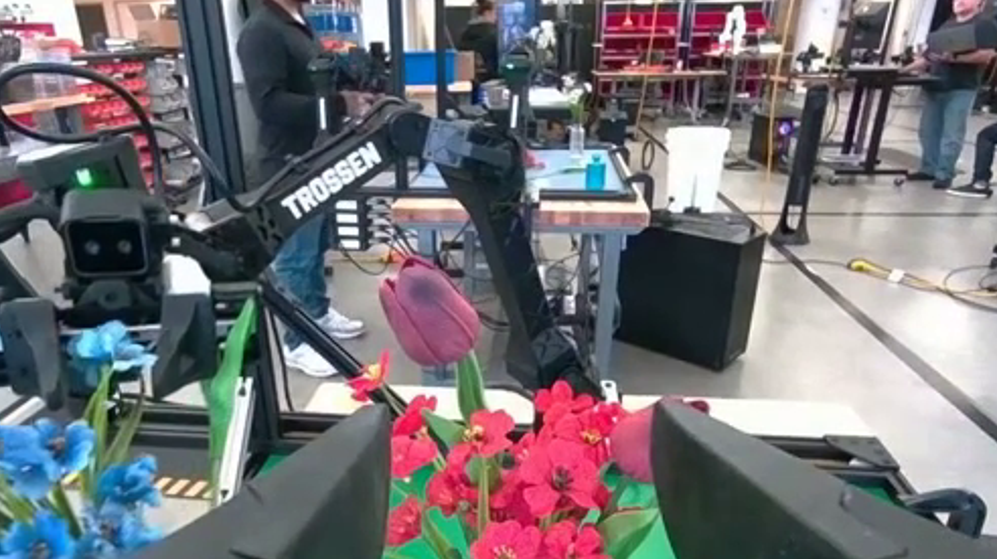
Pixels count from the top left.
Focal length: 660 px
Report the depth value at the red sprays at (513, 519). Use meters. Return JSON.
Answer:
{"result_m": 0.288}
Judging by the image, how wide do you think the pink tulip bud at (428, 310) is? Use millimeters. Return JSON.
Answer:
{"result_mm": 30}
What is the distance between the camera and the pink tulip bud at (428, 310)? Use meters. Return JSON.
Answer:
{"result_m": 0.256}
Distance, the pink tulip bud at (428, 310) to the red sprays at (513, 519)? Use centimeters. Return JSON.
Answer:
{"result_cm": 10.3}
